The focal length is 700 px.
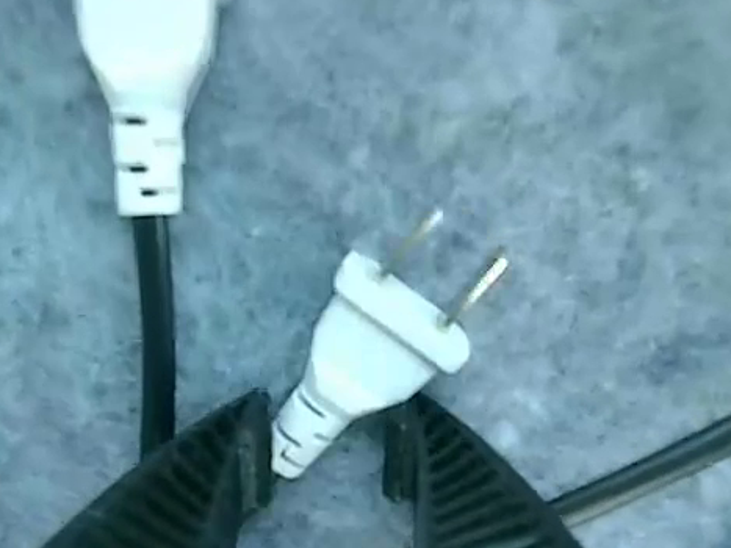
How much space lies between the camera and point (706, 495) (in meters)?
0.14

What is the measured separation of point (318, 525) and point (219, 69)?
88 mm

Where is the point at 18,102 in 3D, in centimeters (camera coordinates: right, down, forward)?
(-6.2, -3.1, 12.5)

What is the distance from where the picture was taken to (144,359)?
0.13 metres

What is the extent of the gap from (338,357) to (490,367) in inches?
1.24

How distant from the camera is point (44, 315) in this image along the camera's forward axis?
131mm

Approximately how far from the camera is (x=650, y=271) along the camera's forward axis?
128 millimetres

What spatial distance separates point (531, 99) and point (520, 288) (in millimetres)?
33

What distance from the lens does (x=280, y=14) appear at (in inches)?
4.80

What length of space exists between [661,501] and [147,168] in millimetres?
112

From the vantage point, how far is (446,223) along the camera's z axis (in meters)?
0.13

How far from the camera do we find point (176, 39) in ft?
0.38

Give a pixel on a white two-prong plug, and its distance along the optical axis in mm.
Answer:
[382,338], 117 mm

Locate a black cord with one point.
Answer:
(157, 321)

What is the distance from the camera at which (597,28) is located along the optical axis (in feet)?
0.40

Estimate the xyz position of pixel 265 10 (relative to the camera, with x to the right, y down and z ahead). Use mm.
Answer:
(-17, -45, 122)
